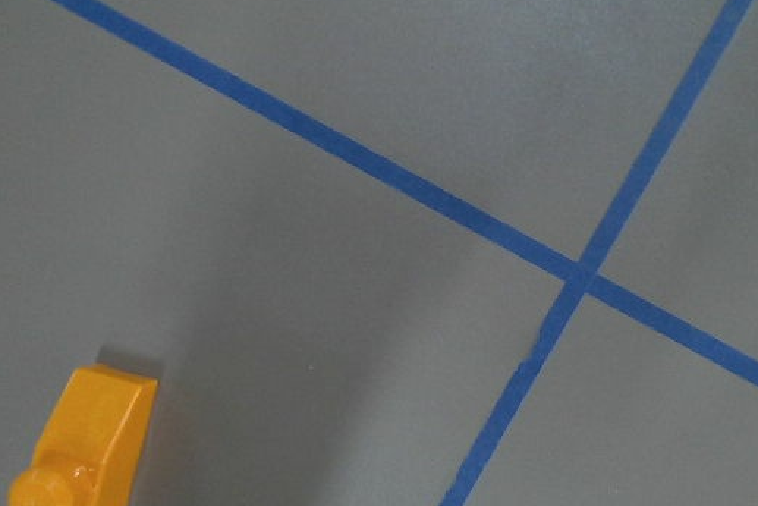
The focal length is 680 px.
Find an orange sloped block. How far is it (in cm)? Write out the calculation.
Location: (81, 453)
Endpoints: (37, 442), (137, 467)
Span in the image = sqrt((137 - 37)^2 + (467 - 442)^2) = 103 px
Real span ≈ 4.6 cm
Depth = focal length * real span / span in the image = 680 * 4.6 / 103 = 30.4 cm
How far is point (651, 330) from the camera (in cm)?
31.1
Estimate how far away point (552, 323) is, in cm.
31.2
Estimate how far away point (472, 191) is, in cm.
31.1
